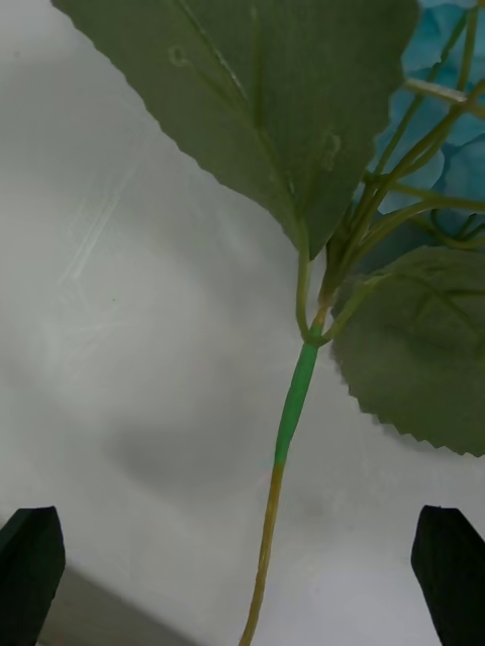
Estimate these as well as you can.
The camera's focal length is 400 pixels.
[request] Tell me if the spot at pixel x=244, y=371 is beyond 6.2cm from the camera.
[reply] yes
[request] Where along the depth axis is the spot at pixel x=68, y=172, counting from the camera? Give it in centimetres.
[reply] 11.5cm
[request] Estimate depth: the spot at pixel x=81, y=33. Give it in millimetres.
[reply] 107mm
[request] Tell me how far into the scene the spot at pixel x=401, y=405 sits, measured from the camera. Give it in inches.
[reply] 5.7in
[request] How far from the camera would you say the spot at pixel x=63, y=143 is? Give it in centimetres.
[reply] 11.3cm
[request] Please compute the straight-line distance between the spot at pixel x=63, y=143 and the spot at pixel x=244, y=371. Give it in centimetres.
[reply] 9.0cm
